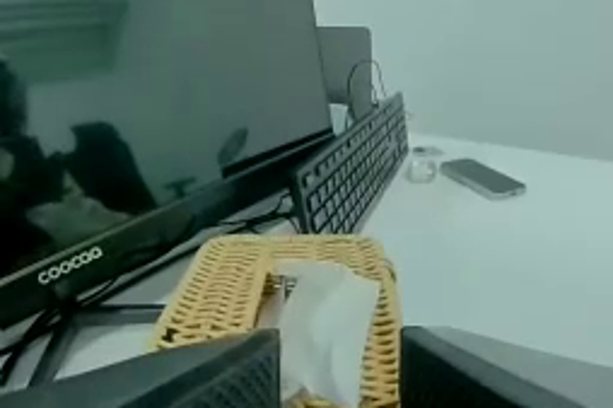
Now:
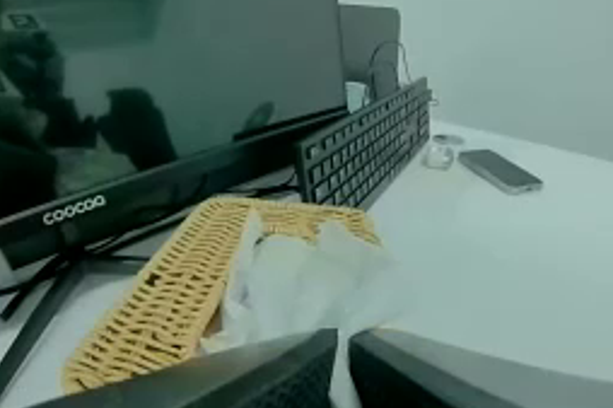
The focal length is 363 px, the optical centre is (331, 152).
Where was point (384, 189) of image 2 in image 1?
[374, 208]
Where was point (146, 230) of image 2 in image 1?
[137, 274]
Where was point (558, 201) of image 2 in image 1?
[543, 203]
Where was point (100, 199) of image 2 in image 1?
[96, 251]
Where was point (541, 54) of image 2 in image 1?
[510, 60]
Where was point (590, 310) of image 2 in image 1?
[593, 305]
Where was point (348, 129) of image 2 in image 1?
[338, 152]
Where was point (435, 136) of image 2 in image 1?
[414, 149]
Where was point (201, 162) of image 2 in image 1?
[193, 202]
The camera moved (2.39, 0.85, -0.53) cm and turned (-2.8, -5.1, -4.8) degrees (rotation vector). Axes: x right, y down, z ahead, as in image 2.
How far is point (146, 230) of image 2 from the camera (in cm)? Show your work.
Match in image 1: (137, 274)
Lens distortion: too large to triangulate
Depth ≈ 38.7 cm
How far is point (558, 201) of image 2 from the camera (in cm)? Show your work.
Match in image 1: (543, 203)
Lens distortion: too large to triangulate
Depth ≈ 46.7 cm
